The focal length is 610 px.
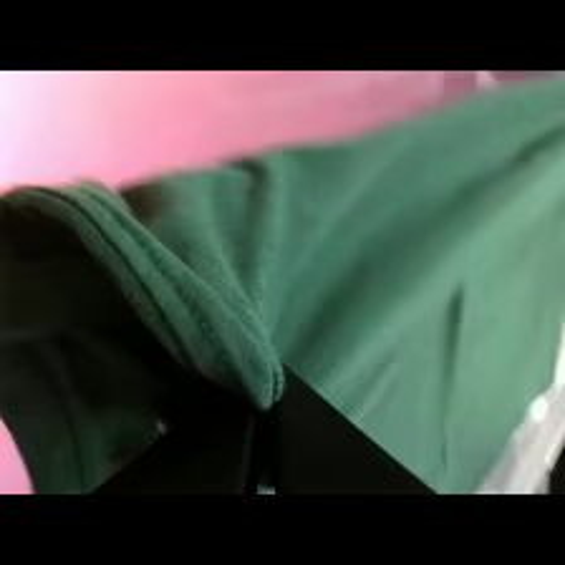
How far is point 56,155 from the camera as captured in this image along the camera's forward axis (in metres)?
0.189

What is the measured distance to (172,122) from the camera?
0.723 ft

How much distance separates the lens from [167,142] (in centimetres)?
22.1

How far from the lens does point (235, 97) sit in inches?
9.49

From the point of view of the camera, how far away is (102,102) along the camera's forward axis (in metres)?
0.197

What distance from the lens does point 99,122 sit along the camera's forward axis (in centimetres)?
19.8

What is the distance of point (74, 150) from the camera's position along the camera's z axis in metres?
0.193
